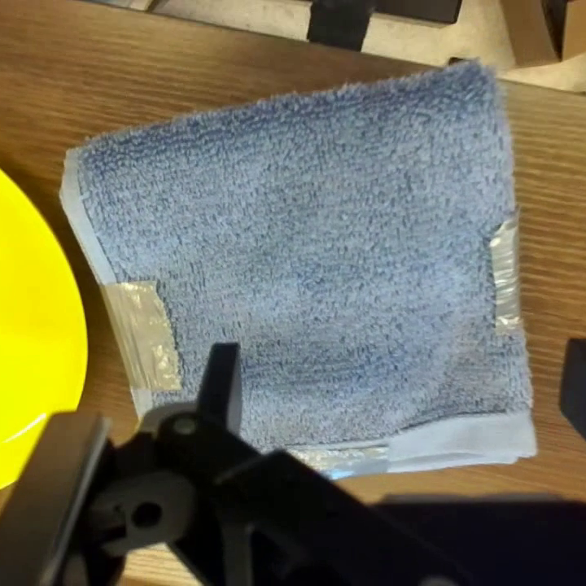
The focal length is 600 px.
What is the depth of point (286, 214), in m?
0.238
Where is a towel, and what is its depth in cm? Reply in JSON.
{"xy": [305, 210], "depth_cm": 23.5}
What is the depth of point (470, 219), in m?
0.231
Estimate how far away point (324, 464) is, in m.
0.284
